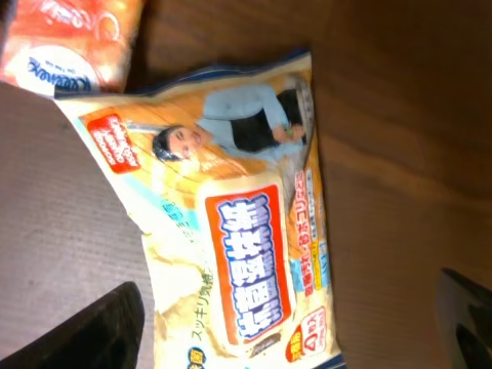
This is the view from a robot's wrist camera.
Operator: To reach the orange pack near (70, 35), does the yellow snack bag near (202, 147) need to go left or right, judging by the image?
A: right
B: left
Robot: B: left
Operator: Which direction on screen, down or up, brings the yellow snack bag near (202, 147) to the orange pack near (70, 35)?
A: up
B: down
Robot: A: up
